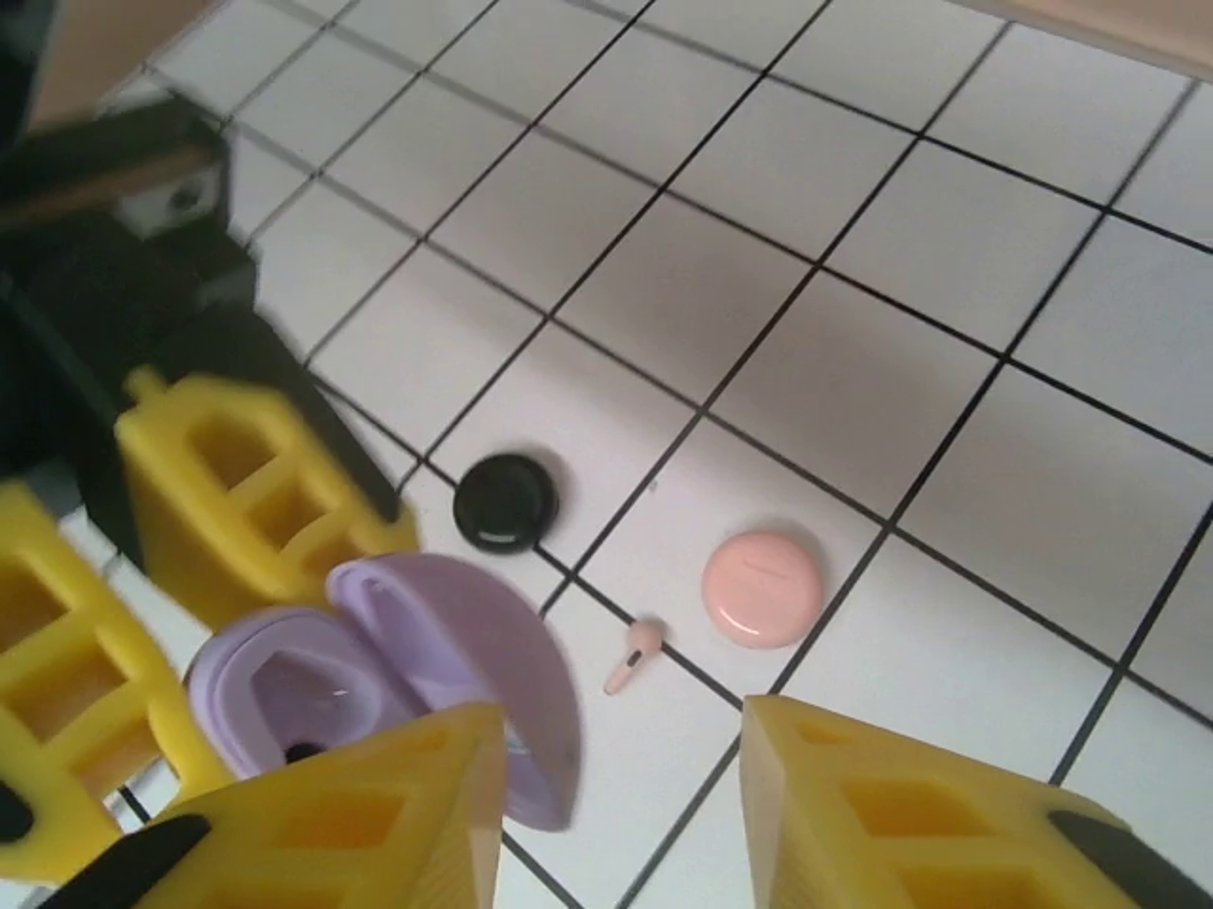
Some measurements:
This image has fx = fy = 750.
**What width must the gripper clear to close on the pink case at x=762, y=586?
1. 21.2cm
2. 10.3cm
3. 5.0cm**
3

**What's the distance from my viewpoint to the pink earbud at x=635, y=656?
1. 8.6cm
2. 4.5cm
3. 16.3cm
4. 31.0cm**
4

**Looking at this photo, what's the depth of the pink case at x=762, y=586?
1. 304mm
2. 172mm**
1

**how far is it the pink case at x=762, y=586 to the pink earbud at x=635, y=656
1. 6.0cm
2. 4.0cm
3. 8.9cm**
1

